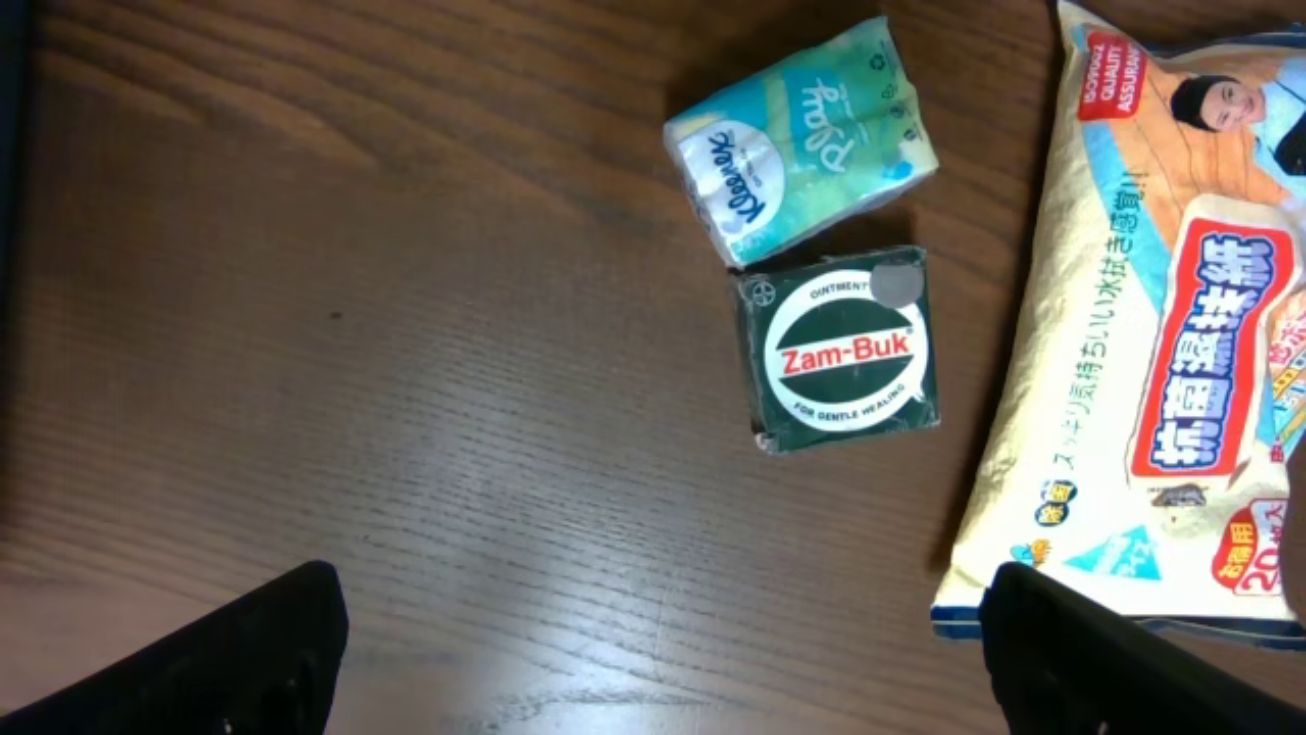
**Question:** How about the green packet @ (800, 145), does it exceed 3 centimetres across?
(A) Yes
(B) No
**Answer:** (A)

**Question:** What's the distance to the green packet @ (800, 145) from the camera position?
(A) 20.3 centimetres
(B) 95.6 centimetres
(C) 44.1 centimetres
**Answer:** (A)

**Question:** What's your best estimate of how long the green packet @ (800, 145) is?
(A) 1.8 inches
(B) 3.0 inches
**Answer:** (B)

